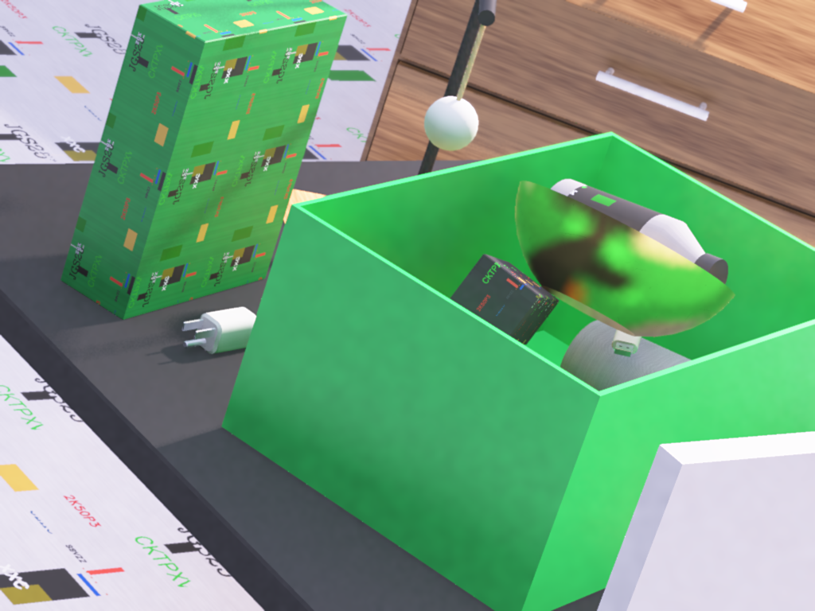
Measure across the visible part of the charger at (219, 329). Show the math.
Real size ≈ 2.8 cm
Endpoints: (216, 312), (223, 351)
Size in the image = √((223 − 216)² + (351 − 312)²) = 40 px
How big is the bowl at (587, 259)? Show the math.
Real size ≈ 14.6 cm
Endpoints: (516, 221), (704, 321)
Size in the image = √((704 − 516)² + (321 − 221)²) = 213 px
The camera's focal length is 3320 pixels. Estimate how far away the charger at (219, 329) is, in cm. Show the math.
Depth = focal length × real size ÷ size in the image = 3320 × 2.8 ÷ 40 = 232.4 cm
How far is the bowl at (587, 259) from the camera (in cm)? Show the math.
Depth = focal length × real size ÷ size in the image = 3320 × 14.6 ÷ 213 = 227.6 cm
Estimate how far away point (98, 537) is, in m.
3.32
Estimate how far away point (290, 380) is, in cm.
219.1
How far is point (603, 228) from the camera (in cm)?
222.9
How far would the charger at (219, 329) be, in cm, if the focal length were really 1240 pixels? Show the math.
Depth = focal length × real size ÷ size in the image = 1240 × 2.8 ÷ 40 = 86.8 cm
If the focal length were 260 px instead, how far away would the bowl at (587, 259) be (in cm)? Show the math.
Depth = focal length × real size ÷ size in the image = 260 × 14.6 ÷ 213 = 17.8 cm
